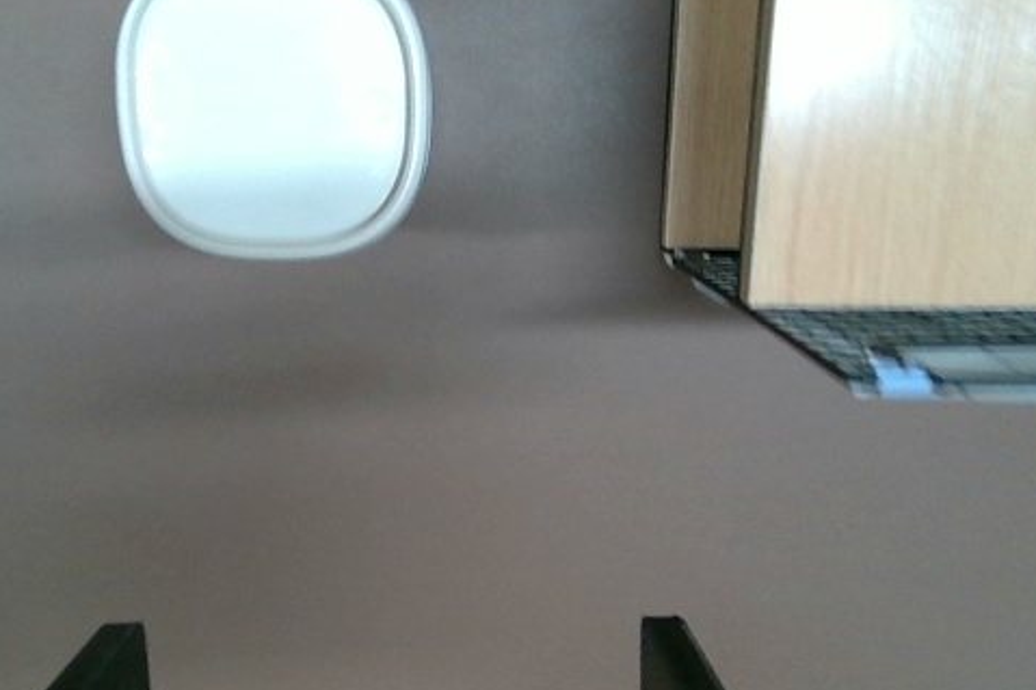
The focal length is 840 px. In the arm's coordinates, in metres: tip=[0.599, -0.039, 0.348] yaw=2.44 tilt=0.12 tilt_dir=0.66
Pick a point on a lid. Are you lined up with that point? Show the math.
Lid: at (275, 85)
Where the gripper would land: (454, 274)
Gap right in the picture ≈ -0.070 m
Gap up in the picture ≈ 0.105 m
Picture right, in the arm's axes = (cos(yaw), sin(yaw)) = (cos(2.44), sin(2.44)) = (-0.764, 0.645)
Picture up, in the arm's axes = (-sin(yaw), cos(yaw)) = (-0.645, -0.764)
Move = gap right × picture right + gap up × picture up = -0.070 × (-0.764, 0.645) + 0.105 × (-0.645, -0.764) = (-0.014, -0.125) m
Goal = tip + move = (0.599, -0.039) + (-0.014, -0.125) = (0.585, -0.164) m
Length of the move = √((-0.014)² + (-0.125)²) = 0.126 m
Lined up (within 0.02 m)? 0.126 ≥ 0.02, so no
